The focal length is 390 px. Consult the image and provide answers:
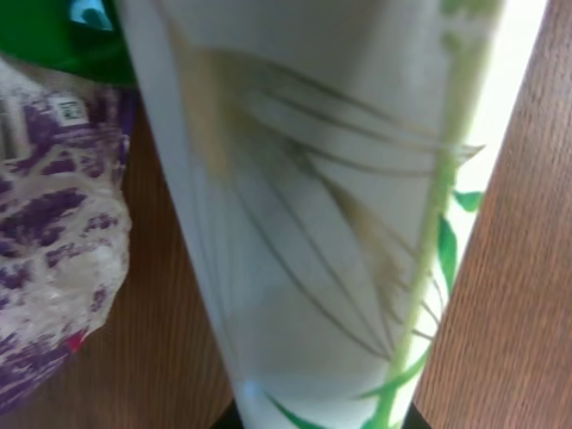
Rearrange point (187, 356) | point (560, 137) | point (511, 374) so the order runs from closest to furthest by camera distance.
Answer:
point (560, 137)
point (511, 374)
point (187, 356)

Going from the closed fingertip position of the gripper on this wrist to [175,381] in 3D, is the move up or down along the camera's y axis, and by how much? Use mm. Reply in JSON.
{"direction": "down", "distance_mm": 53}

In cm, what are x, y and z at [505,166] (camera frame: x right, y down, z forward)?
(9.0, -2.0, 15.0)

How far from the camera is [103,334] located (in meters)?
0.212

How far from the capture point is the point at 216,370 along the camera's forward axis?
0.656 ft

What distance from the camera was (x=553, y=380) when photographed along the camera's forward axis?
162mm

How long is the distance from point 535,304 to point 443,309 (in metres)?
0.039

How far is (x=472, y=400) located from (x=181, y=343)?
144 mm

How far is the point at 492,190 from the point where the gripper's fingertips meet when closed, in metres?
0.107

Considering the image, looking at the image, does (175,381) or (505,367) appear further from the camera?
(175,381)

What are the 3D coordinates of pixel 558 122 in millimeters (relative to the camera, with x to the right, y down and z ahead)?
(107, -36, 143)

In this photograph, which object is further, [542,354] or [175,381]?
[175,381]

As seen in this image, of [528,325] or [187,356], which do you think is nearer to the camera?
[528,325]

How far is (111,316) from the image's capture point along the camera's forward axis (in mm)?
208

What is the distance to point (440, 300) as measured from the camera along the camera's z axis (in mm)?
165

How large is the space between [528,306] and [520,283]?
0.012 metres

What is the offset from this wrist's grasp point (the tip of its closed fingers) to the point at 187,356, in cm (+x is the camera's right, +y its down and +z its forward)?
(-5.8, 3.8, 10.8)

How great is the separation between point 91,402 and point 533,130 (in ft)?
0.851

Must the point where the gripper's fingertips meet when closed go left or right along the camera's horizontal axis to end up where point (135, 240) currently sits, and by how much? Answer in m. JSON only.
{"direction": "left", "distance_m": 0.081}

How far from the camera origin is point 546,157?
0.146m

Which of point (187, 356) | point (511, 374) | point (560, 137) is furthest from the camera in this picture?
point (187, 356)

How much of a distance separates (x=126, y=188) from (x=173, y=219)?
0.027 meters

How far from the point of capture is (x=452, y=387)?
6.84 inches

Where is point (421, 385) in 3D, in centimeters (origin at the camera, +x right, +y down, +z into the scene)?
(6.4, 8.1, 17.7)

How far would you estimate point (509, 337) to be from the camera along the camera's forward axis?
0.163m

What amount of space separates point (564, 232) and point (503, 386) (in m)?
0.075

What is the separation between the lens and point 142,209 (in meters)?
0.190
